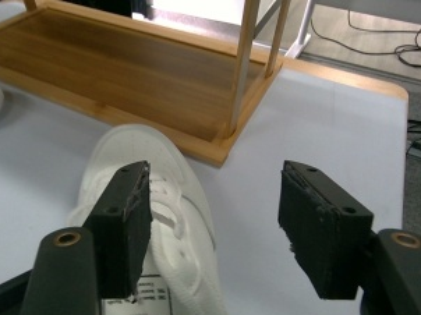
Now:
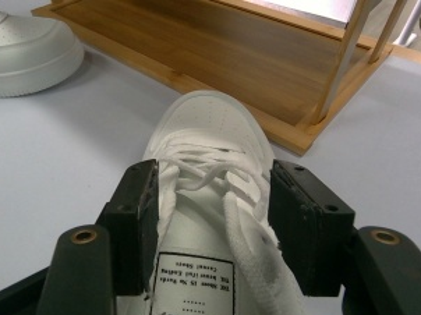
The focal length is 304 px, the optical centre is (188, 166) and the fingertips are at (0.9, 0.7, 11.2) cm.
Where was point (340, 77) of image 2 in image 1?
[242, 93]
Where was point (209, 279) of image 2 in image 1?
[148, 293]
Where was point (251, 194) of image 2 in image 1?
[172, 216]
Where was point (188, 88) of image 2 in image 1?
[113, 119]
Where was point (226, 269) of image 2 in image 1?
[160, 282]
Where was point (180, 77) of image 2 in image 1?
[104, 108]
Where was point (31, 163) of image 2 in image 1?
out of view
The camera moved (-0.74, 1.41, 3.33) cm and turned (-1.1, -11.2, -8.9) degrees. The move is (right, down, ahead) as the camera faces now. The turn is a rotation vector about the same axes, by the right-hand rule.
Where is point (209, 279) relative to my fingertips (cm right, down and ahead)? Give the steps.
Same point in image 1: (148, 293)
Lens distortion: small
With the camera's turn undone = (148, 293) rotated by (1.1, 11.2, 8.9) degrees = (189, 282)
Disparity in x = 189 - 209 = -20 px
Pixels from centre = 189 - 188 = 1 px
Depth = (focal length * move right - pixels from centre * move ahead) / disparity = (304 * (-0.74) - 1 * 3.33) / (-20) = (-224.96 - 3.33) / (-20) = -228.29 / (-20) = 11.4 cm
Right of the camera = (x - centre x) * depth / focal length = (209 - 188) * 11.4 / 304 = 0.8 cm
Down from the camera = (y - centre y) * depth / focal length = (279 - 166) * 11.4 / 304 = 4.2 cm
From the fingertips = (right, down, depth) - fingertips = (0.8, 4.2, 11.4) - (0.9, 0.7, 11.2) = (-0.1, 3.5, 0.2) cm
If I closed now, would that point be between the fingertips? no
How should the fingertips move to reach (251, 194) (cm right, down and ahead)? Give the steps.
Same point in image 1: (172, 216)
Lens distortion: small
With the camera's turn undone = (172, 216) rotated by (1.1, 11.2, 8.9) degrees = (224, 212)
Disparity in x = 224 - 251 = -27 px
Pixels from centre = 224 - 188 = 36 px
Depth = (focal length * move right - pixels from centre * move ahead) / disparity = (304 * (-0.74) - 36 * 3.33) / (-27) = (-224.96 - 119.88) / (-27) = -344.84 / (-27) = 12.8 cm
Right of the camera = (x - centre x) * depth / focal length = (251 - 188) * 12.8 / 304 = 2.7 cm
Down from the camera = (y - centre y) * depth / focal length = (194 - 166) * 12.8 / 304 = 1.2 cm
From the fingertips = (right, down, depth) - fingertips = (2.7, 1.2, 12.8) - (0.9, 0.7, 11.2) = (1.8, 0.5, 1.6) cm
If I closed now, would that point be between the fingertips? maybe
